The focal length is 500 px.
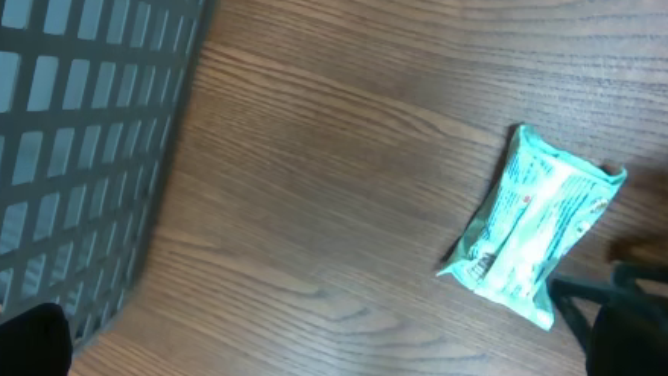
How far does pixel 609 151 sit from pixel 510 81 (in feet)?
0.272

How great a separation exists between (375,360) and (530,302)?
0.130 meters

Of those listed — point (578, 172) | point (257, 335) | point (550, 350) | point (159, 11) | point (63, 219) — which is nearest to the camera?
point (63, 219)

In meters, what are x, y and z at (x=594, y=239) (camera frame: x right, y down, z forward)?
(0.185, 0.036, 0.358)

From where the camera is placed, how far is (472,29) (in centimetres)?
35.2

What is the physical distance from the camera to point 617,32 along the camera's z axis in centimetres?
33.3

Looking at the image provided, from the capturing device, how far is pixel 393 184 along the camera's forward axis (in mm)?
382

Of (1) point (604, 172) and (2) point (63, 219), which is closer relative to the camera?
(2) point (63, 219)

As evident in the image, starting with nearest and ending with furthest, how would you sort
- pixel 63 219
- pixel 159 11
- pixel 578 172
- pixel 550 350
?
pixel 63 219 → pixel 159 11 → pixel 578 172 → pixel 550 350

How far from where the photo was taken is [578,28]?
337 millimetres

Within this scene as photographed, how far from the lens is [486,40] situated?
351 millimetres

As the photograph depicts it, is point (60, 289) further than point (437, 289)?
No

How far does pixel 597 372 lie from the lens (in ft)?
0.294

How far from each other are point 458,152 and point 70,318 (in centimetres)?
29.9

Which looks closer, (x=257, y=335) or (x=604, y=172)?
(x=604, y=172)

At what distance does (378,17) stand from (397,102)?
65 millimetres

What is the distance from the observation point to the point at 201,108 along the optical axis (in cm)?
40.7

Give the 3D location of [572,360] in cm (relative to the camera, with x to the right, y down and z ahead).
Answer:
(17.6, 12.6, 37.5)

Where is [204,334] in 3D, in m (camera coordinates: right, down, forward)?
(-0.114, 0.128, 0.440)

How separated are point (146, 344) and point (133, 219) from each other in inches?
5.52

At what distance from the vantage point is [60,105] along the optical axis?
238 millimetres

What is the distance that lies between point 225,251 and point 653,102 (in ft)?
1.114

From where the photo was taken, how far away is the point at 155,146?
37.7 centimetres
